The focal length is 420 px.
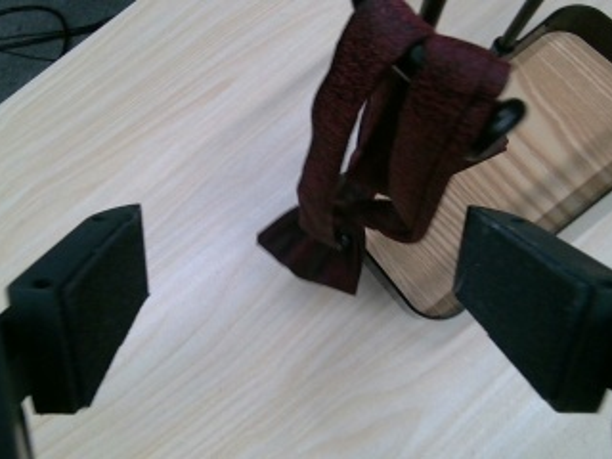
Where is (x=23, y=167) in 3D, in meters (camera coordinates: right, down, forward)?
(-0.215, -0.047, 0.299)

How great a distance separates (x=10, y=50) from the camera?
1.093 metres

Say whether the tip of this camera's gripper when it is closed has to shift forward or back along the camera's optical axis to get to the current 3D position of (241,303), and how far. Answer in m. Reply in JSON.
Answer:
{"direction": "forward", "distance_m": 0.150}

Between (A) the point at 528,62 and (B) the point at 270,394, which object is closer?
(B) the point at 270,394

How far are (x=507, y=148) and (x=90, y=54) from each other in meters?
0.314

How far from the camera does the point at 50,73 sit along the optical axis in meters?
0.318

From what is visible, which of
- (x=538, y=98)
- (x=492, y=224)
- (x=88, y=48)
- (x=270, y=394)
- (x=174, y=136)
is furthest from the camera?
(x=88, y=48)

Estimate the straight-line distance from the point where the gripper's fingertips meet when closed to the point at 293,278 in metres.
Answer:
0.154

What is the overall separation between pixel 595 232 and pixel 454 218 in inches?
3.26

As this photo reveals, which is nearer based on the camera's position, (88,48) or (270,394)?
(270,394)

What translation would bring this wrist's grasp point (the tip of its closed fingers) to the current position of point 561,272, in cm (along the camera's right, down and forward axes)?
(4.5, 0.6, -3.3)

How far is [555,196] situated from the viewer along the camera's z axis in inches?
10.02

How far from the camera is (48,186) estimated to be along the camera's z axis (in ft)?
0.961

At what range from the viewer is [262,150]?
28.6 centimetres

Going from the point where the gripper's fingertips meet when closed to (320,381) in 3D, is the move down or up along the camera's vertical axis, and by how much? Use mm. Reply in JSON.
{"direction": "down", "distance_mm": 88}

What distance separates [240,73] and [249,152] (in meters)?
0.064

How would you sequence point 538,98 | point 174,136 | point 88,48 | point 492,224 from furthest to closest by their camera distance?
point 88,48 → point 174,136 → point 538,98 → point 492,224

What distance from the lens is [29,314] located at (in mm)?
65

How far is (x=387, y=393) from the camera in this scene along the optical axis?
0.244 metres

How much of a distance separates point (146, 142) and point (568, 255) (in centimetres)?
27.8

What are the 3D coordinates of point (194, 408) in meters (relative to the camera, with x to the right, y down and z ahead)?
(-0.069, 0.109, 0.249)

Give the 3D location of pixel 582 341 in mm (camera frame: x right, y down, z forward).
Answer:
(49, 20, 77)

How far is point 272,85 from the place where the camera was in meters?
0.298

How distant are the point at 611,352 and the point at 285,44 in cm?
28.6

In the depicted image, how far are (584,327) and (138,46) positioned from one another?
341 millimetres

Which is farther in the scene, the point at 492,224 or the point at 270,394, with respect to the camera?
the point at 270,394

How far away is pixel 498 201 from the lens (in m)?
0.256
